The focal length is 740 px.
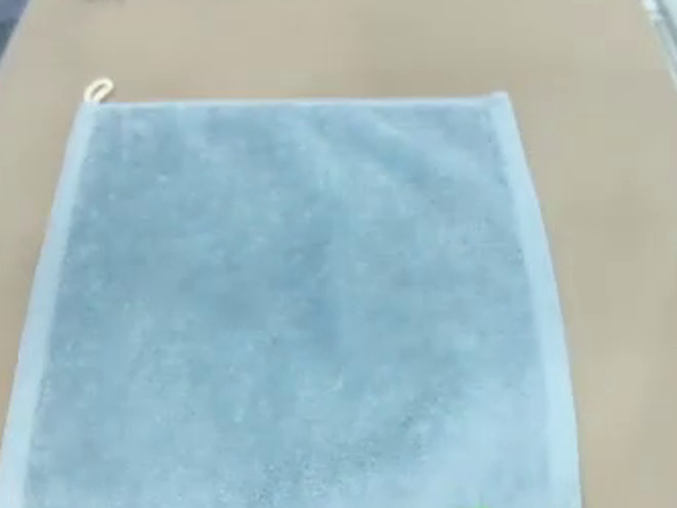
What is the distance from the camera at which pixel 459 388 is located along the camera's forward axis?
0.435m

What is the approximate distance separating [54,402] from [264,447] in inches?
5.37

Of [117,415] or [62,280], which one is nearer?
[117,415]

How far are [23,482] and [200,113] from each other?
0.307 metres

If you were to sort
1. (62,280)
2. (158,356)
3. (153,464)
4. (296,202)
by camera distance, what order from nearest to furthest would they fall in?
(153,464) < (158,356) < (62,280) < (296,202)

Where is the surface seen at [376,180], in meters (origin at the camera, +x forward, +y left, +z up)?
(0.523, -0.027, 0.052)

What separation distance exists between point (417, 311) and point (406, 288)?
0.017 meters

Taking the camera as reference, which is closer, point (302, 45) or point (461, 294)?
point (461, 294)

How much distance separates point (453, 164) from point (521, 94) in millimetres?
99

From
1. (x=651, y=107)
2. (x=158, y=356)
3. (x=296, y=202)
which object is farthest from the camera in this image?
(x=651, y=107)

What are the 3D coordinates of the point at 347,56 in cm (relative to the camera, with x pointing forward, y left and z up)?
(60.0, -0.9, 16.4)

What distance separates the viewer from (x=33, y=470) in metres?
0.404

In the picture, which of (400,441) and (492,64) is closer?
(400,441)

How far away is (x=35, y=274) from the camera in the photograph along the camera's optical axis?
0.483 m

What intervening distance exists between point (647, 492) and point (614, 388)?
69mm

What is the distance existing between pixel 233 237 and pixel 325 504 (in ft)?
0.630

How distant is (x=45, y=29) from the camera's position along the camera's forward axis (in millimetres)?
643

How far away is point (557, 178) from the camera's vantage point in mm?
528

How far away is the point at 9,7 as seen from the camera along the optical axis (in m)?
2.111

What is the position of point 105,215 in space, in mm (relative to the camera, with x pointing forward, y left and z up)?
(509, 165, 30)

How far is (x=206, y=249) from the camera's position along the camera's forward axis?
0.491 metres

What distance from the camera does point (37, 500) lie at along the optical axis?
394 mm

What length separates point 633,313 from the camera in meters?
0.464
